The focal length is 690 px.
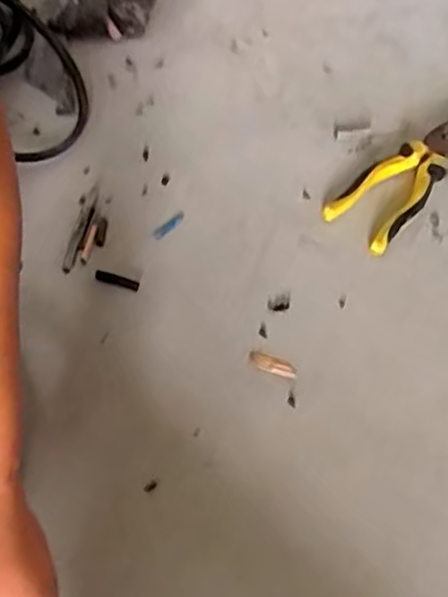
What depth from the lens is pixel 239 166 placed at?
71.7 cm

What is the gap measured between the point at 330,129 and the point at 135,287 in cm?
28.2

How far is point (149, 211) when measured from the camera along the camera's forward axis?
67.2 cm

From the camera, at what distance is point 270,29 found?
2.686 ft

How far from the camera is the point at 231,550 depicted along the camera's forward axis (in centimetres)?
51.9

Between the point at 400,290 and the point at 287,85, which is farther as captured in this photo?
the point at 287,85

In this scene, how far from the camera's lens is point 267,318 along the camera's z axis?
24.94 inches

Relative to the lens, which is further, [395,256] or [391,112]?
[391,112]

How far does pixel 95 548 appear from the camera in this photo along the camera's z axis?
500mm

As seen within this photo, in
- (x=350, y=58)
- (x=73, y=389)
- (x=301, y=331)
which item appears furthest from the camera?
(x=350, y=58)

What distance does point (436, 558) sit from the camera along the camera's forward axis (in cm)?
53.5

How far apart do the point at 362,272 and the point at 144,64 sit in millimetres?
326

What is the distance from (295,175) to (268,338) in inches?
7.44

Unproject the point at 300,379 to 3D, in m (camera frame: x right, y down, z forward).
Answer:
(0.066, 0.072, 0.604)

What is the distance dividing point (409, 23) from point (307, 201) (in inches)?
11.90

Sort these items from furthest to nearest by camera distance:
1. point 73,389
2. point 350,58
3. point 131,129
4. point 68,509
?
point 350,58
point 131,129
point 73,389
point 68,509

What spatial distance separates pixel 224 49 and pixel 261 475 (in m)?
0.481

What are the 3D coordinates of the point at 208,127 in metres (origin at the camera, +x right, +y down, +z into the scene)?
(-0.018, -0.172, 0.736)

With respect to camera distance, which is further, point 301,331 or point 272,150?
point 272,150

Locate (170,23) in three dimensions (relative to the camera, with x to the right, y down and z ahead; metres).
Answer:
(-0.063, -0.307, 0.822)

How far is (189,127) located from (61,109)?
13.1cm

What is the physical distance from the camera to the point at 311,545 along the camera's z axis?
52.9cm

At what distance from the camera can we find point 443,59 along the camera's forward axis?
84.0 cm
